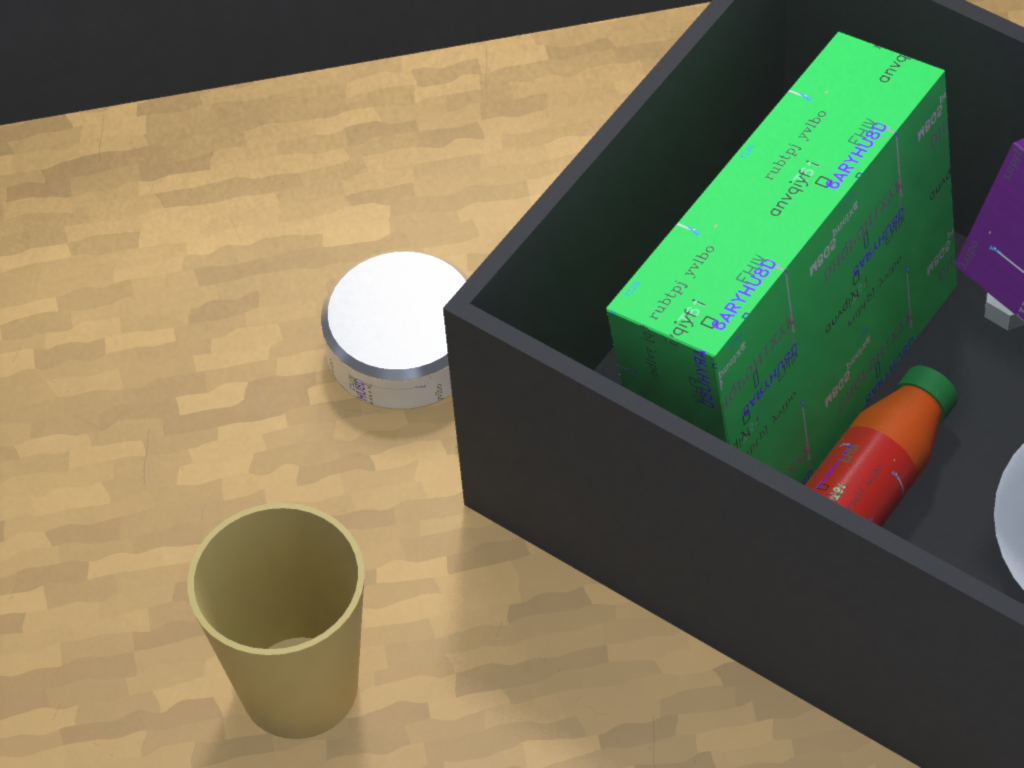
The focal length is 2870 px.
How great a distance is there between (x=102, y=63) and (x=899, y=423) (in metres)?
0.654

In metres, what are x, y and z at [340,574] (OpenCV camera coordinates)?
(-0.082, 0.091, 1.379)

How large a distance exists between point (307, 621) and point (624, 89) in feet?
1.292

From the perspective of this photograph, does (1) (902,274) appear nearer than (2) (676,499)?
No

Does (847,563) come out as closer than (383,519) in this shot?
Yes

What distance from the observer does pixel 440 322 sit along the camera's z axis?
1.507 m

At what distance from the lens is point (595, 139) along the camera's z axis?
1398 mm

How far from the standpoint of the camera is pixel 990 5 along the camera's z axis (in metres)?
1.664

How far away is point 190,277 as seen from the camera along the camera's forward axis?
1.576 m

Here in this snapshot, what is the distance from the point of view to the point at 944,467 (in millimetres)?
1478

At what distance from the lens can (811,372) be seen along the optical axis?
1419 millimetres

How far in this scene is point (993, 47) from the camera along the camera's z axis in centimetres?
143.8

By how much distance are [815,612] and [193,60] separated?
0.708m

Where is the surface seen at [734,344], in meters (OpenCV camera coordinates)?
(0.103, -0.018, 1.333)

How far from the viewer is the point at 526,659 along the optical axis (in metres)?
1.428

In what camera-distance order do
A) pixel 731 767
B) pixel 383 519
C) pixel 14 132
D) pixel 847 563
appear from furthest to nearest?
pixel 14 132, pixel 383 519, pixel 731 767, pixel 847 563

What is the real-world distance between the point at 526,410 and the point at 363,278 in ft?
0.637
